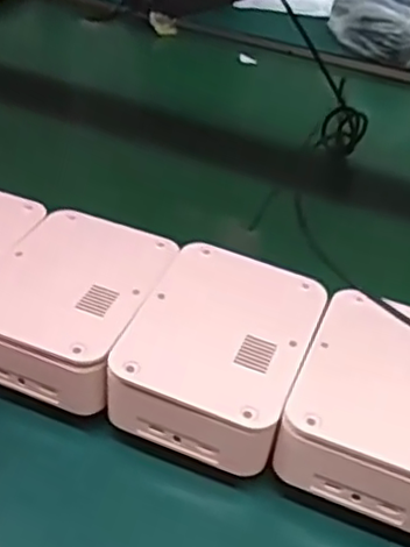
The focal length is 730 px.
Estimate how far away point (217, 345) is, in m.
0.408
